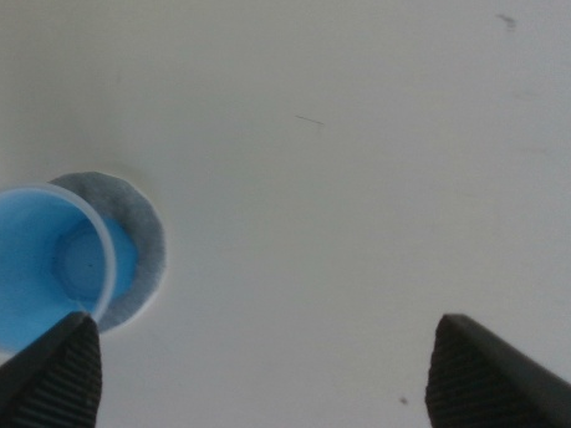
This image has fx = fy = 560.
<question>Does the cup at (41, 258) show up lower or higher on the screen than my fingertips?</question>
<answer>higher</answer>
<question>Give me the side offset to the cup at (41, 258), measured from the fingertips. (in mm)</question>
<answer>left by 106 mm</answer>
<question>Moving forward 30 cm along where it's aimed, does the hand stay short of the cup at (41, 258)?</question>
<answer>no</answer>
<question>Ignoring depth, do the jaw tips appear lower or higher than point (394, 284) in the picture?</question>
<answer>lower</answer>
